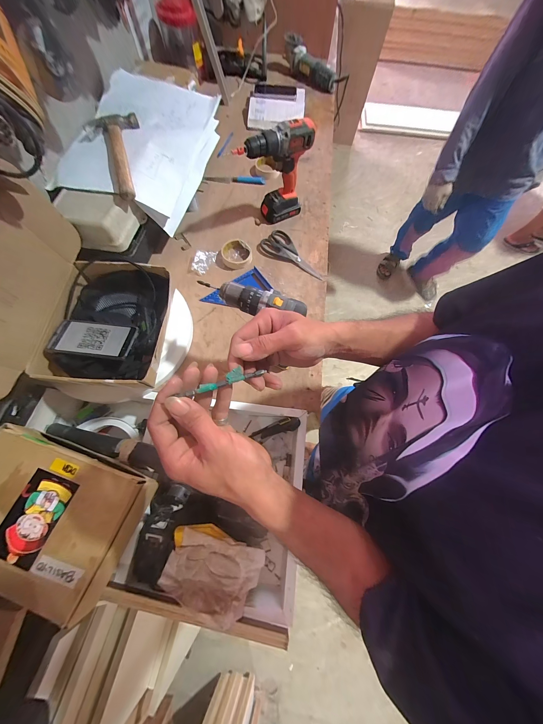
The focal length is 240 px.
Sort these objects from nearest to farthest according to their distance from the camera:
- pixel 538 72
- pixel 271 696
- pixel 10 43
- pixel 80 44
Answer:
1. pixel 10 43
2. pixel 80 44
3. pixel 538 72
4. pixel 271 696

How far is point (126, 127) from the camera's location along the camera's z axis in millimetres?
614

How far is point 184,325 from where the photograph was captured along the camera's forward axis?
59.3 centimetres

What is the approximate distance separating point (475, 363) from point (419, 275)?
1.64m

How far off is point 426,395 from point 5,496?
636 mm

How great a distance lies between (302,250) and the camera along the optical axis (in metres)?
0.71

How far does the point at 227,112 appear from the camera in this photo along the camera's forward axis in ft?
2.92

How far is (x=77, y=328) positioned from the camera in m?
0.49

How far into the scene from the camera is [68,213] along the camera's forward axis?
20.12 inches

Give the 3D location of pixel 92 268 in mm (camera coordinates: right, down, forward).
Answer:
(-410, -214, 541)

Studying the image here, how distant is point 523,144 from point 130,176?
1345 millimetres

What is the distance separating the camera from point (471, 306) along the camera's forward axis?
289 millimetres

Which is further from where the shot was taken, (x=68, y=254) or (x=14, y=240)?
(x=68, y=254)

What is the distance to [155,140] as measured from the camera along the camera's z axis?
610 mm

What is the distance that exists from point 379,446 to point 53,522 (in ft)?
1.69

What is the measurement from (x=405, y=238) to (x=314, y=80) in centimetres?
91.6

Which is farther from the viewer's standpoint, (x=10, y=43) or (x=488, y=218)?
(x=488, y=218)

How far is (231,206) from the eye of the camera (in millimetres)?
782

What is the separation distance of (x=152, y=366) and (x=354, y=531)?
44.3cm

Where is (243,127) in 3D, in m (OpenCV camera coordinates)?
(-0.105, -0.883, 0.889)

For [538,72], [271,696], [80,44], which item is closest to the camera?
[80,44]

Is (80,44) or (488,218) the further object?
(488,218)

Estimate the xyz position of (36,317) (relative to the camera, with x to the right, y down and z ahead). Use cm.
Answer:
(-46.3, -8.7, 46.5)
